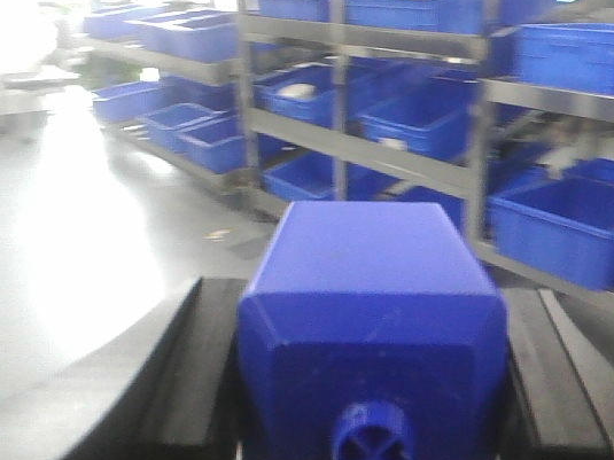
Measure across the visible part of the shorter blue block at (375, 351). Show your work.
True size ≈ 4.2 cm
Endpoints: (239, 351), (506, 351)
Size in the image = 506 − 239 = 267 px
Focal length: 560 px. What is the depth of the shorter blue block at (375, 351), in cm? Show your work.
Distance = focal length × true size / size in the image = 560 × 4.2 / 267 = 8.8 cm
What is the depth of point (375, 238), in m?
0.107
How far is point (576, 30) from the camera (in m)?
1.436
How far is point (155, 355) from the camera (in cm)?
8.4
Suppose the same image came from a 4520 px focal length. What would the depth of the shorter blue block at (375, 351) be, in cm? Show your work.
Distance = focal length × true size / size in the image = 4520 × 4.2 / 267 = 71.1 cm
